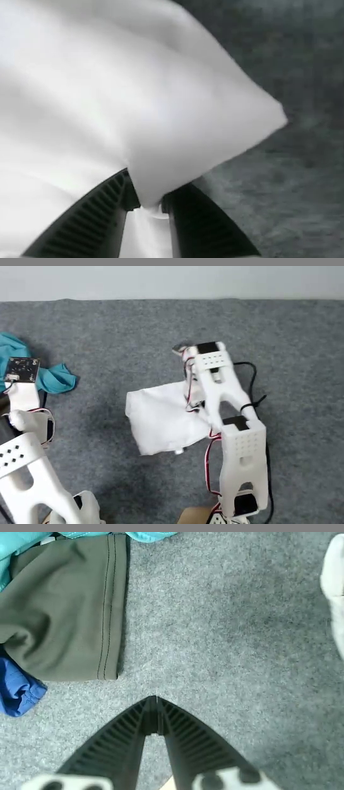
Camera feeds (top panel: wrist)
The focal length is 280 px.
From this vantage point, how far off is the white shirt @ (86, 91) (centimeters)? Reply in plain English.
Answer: From the viewpoint of this photo, the white shirt @ (86, 91) is 10.9cm away.
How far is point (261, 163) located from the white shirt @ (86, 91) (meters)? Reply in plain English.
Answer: The vector from point (261, 163) to the white shirt @ (86, 91) has a length of 0.082m.
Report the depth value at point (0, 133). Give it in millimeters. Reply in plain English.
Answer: Point (0, 133) has a depth from the camera of 121mm.
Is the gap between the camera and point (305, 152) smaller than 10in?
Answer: Yes
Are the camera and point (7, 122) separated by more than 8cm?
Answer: Yes
